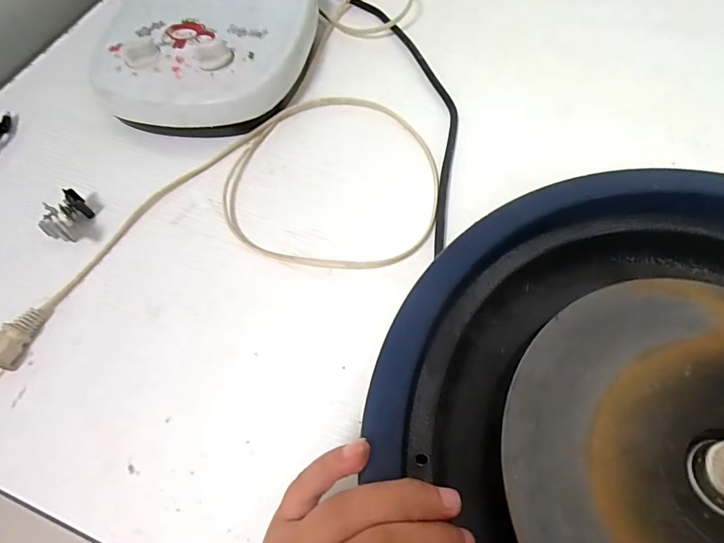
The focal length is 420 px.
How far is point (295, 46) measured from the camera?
386mm

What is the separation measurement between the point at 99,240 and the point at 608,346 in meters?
0.358

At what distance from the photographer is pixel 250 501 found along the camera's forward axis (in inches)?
9.58

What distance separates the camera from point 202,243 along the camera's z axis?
0.341 meters

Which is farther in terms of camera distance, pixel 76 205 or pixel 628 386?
pixel 76 205

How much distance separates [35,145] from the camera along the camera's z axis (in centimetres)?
40.3

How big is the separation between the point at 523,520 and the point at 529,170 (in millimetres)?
273

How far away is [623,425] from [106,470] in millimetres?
286

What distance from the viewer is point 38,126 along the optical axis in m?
0.406

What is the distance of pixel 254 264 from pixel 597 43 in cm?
39.8

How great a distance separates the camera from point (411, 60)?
0.419m

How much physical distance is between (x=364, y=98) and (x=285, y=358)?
248 mm

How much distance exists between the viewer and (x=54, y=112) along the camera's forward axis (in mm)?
401

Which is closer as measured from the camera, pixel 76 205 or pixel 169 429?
pixel 169 429

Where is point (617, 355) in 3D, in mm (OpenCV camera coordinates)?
(119, 40, 190)

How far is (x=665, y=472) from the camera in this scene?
16.5 cm

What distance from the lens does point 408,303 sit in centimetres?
20.2

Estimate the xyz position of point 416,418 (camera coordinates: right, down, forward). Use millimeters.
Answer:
(25, 66, 183)

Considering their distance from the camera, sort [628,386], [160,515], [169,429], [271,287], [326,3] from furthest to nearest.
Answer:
[326,3], [271,287], [169,429], [160,515], [628,386]

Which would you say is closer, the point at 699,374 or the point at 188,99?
the point at 699,374

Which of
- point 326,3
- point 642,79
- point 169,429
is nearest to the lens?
point 169,429

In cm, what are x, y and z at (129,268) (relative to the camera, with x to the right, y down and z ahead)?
(-17.4, -0.1, 32.7)

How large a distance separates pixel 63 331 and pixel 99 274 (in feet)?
0.157
